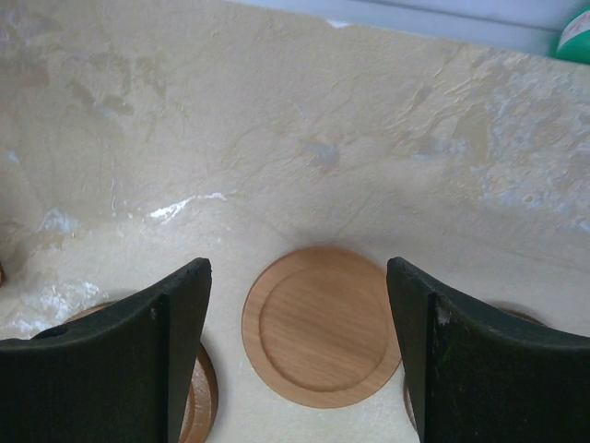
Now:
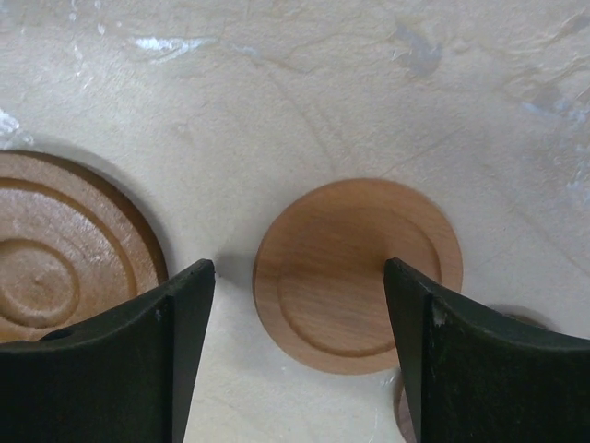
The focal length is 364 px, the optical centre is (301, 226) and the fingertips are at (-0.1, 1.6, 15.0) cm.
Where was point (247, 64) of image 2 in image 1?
[218, 203]
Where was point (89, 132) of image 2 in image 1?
[138, 278]
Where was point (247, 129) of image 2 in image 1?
[231, 243]
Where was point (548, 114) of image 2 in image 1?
[435, 156]
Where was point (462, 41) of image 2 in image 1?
[348, 136]
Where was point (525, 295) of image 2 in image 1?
[494, 295]
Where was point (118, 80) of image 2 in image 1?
[146, 241]
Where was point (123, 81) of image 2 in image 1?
[149, 240]
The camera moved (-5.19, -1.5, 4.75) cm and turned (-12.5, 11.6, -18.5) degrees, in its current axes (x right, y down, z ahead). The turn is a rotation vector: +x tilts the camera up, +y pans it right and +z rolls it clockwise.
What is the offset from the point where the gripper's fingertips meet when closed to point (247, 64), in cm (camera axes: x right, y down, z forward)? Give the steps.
Same point in image 1: (218, 203)
Lens distortion: small
Without the rotation = (218, 203) rotated by (12.5, -11.6, 18.5) degrees = (157, 76)
Disparity in x = 157 − 247 = -90 px
Pixels from centre = 157 − 301 = -144 px
Depth = (focal length × move right − pixels from centre × move ahead) ÷ disparity = (364 × (-5.19) − (-144) × 4.75) ÷ (-90) = (-1889.16 − (-684)) ÷ (-90) = -1205.16 ÷ (-90) = 13.4 cm
Right of the camera = (x − centre x) × depth ÷ focal length = (247 − 301) × 13.4 ÷ 364 = -2.0 cm
Down from the camera = (y − centre y) × depth ÷ focal length = (64 − 226) × 13.4 ÷ 364 = -6.0 cm
Offset = (right, down, depth) − fingertips = (-2.0, -6.0, 13.4) − (-0.1, 1.6, 15.0) = (-1.9, -7.6, -1.6) cm
Would the fingertips close on that exact spot? no
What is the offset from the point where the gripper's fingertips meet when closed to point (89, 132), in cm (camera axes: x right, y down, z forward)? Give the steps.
Same point in image 1: (138, 278)
Lens distortion: small
Without the rotation = (138, 278) rotated by (12.5, -11.6, 18.5) degrees = (42, 126)
Disparity in x = 42 − 89 = -47 px
Pixels from centre = 42 − 301 = -259 px
Depth = (focal length × move right − pixels from centre × move ahead) ÷ disparity = (364 × (-5.19) − (-259) × 4.75) ÷ (-47) = (-1889.16 − (-1230.25)) ÷ (-47) = -658.91 ÷ (-47) = 14.0 cm
Right of the camera ≈ -8.3 cm
Down from the camera ≈ -3.7 cm
Offset = (right, down, depth) − fingertips = (-8.3, -3.7, 14.0) − (-0.1, 1.6, 15.0) = (-8.2, -5.3, -1.0) cm
Would the fingertips close on that exact spot? no
